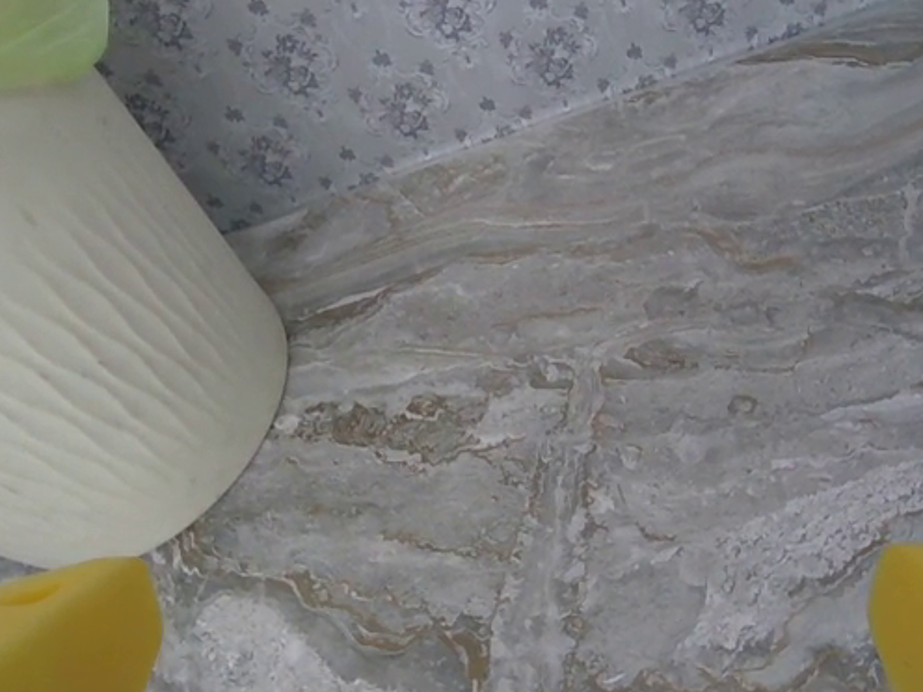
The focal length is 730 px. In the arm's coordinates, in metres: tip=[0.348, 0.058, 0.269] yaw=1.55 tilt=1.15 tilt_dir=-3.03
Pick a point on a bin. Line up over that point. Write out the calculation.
Bin: pixel (60, 332)
Going straight down, the gripper lands: below the picture
Gap right in the picture ≈ -0.228 m
Gap up in the picture ≈ 0.160 m
Picture right, in the arm's axes = (cos(yaw), sin(yaw)) = (cos(1.55), sin(1.55)) = (0.021, 1.000)
Picture up, in the arm's axes = (-sin(yaw), cos(yaw)) = (-1.000, 0.021)
Move = gap right × picture right + gap up × picture up = -0.228 × (0.021, 1.000) + 0.160 × (-1.000, 0.021) = (-0.165, -0.225) m
Goal = tip + move = (0.348, 0.058) + (-0.165, -0.225) = (0.183, -0.167) m
Distance to move = √((-0.165)² + (-0.225)²) = 0.279 m
Lined up to begin with (within 0.02 m)? 0.279 ≥ 0.02, so no
